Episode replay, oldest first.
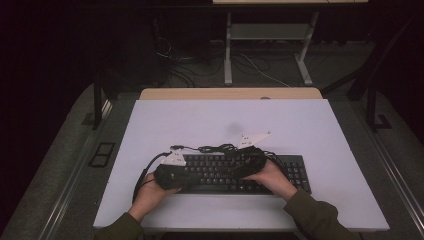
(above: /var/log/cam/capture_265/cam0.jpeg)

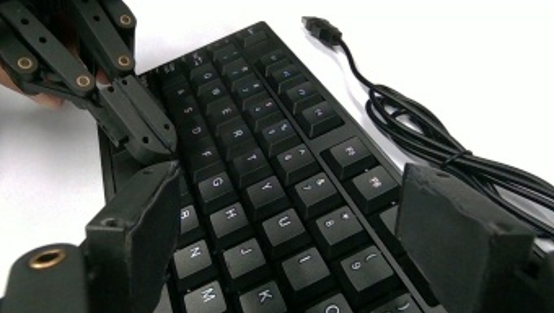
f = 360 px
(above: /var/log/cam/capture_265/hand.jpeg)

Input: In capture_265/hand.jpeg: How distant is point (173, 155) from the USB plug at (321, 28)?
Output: Roughly 138 mm.
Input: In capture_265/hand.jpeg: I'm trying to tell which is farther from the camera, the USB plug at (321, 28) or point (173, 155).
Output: The USB plug at (321, 28), it's more distant.
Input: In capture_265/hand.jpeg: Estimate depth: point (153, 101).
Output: Estimated at 164 mm.
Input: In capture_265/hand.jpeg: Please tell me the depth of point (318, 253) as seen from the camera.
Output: Its depth is about 132 mm.
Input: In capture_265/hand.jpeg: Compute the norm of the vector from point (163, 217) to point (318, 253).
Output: Roughly 70 mm in a straight line.
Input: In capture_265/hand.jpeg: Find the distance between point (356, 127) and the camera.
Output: It's 172 mm away.
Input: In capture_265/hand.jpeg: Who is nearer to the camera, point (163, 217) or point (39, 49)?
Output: The closer one is point (163, 217).
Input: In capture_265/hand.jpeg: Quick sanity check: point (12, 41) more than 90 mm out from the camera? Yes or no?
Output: yes
